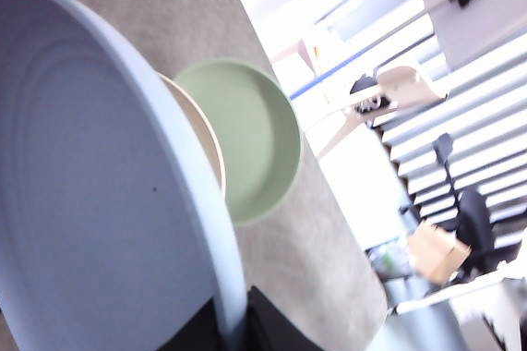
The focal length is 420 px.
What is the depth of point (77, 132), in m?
0.170
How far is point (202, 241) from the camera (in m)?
0.097
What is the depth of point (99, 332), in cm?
19.7
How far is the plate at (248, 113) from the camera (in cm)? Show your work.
Physical size: about 17.6 cm
Edges: (219, 60), (278, 203)
Size in pixels = sqrt((278 - 219)^2 + (203 - 60)^2) = 155 px
Distance = focal length * physical size / size in pixels = 420 * 17.6 / 155 = 47.7 cm
